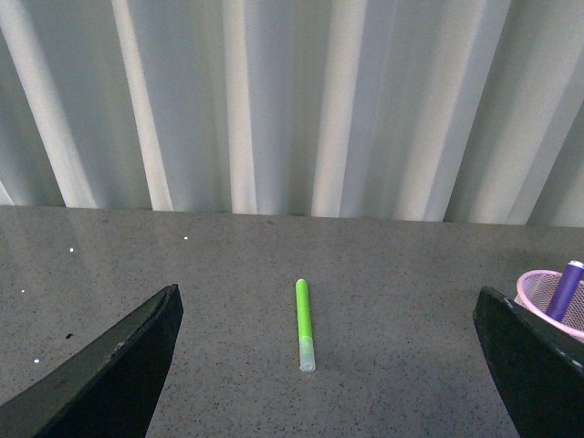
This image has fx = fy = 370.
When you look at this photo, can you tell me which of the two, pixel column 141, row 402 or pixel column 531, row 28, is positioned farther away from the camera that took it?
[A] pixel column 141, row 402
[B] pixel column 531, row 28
B
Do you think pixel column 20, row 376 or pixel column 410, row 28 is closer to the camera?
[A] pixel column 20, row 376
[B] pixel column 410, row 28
A
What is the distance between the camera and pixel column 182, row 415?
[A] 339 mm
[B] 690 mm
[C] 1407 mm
A
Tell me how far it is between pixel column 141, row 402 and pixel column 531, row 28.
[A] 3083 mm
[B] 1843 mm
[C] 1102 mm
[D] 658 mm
D
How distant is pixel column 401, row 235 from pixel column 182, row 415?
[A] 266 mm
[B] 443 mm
B
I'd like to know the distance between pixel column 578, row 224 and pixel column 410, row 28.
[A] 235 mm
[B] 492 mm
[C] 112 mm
B
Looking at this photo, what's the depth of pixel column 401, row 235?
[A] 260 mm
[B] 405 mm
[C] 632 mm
C
